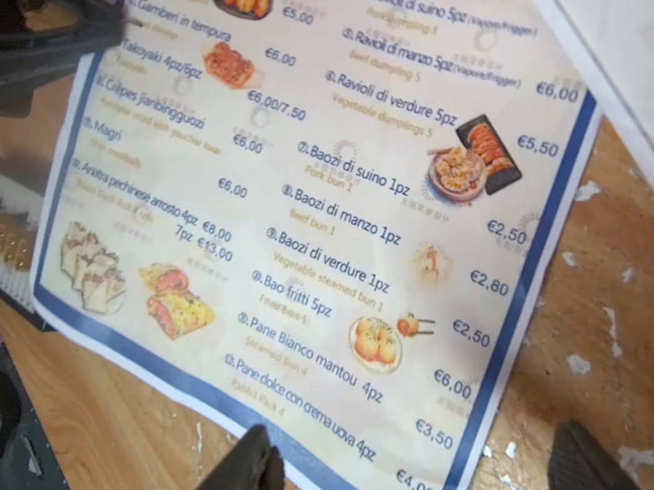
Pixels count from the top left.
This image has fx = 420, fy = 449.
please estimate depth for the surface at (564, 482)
About 0.087 m
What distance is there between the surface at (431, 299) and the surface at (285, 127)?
About 0.094 m
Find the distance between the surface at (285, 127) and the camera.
About 0.187 m
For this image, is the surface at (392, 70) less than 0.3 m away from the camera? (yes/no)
Yes
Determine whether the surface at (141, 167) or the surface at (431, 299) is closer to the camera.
The surface at (431, 299)
